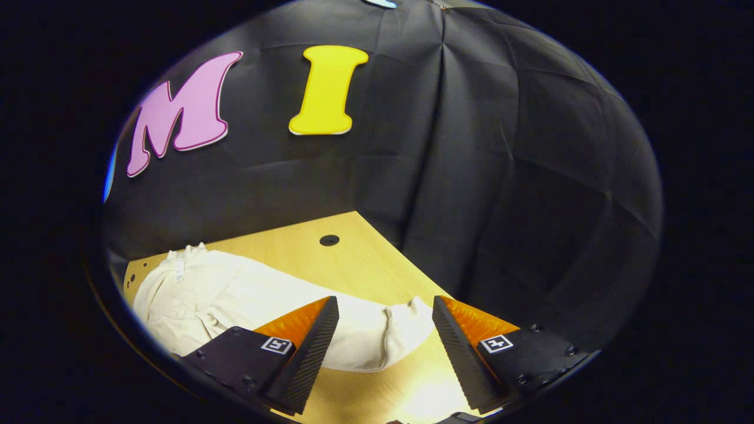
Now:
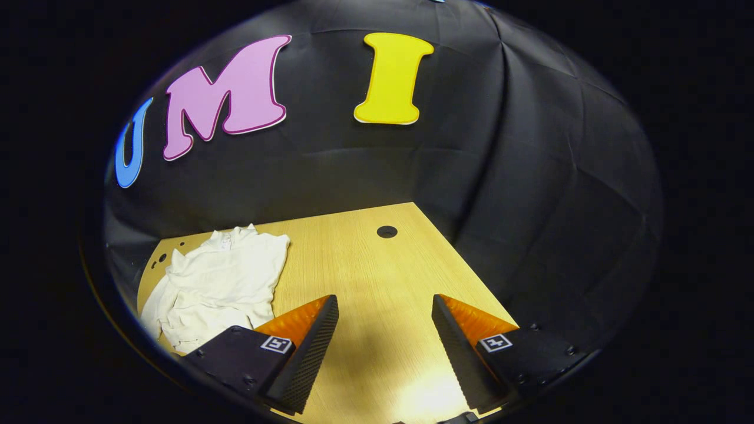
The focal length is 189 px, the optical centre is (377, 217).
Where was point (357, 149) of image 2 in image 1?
[294, 161]
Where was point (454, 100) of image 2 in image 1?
[388, 107]
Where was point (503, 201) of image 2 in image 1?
[445, 199]
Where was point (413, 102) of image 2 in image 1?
[346, 111]
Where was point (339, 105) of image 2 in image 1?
[278, 118]
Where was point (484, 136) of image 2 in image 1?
[420, 140]
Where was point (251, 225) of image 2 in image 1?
[201, 243]
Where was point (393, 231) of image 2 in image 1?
[335, 239]
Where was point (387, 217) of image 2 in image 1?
[331, 226]
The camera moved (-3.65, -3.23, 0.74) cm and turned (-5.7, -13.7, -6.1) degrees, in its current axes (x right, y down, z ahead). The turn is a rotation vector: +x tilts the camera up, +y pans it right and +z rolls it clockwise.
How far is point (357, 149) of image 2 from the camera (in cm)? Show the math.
Match in image 1: (294, 161)
Lens distortion: too large to triangulate
Depth ≈ 44.9 cm
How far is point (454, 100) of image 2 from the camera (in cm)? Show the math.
Match in image 1: (388, 107)
Lens distortion: too large to triangulate
Depth ≈ 40.9 cm
